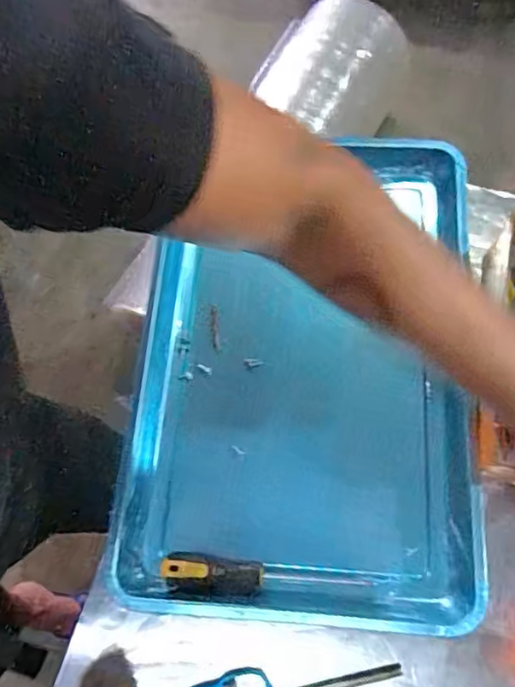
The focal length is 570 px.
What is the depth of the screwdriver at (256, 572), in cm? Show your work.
Edge pixels: (160, 571), (361, 575)
Physical size across the view ≈ 21.7 cm
Apparent size = √((361 − 160)² + (575 − 571)²) = 201 px
Distance from the camera = focal length × physical size / apparent size = 570 × 21.7 / 201 = 61.5 cm
